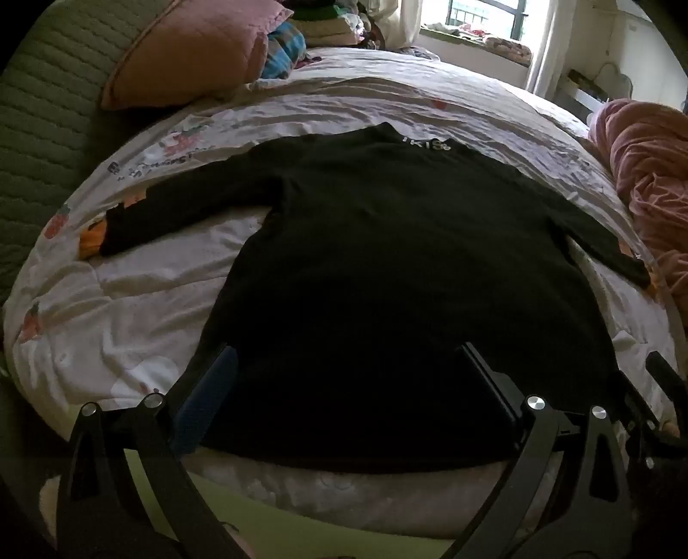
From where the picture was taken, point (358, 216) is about 10.9 inches away.
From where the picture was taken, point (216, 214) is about 11.2 inches away.
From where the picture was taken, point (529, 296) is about 8.9 inches away.
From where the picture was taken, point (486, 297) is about 8.8 inches away.
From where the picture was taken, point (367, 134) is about 15.6 inches away.
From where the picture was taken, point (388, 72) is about 32.0 inches away.
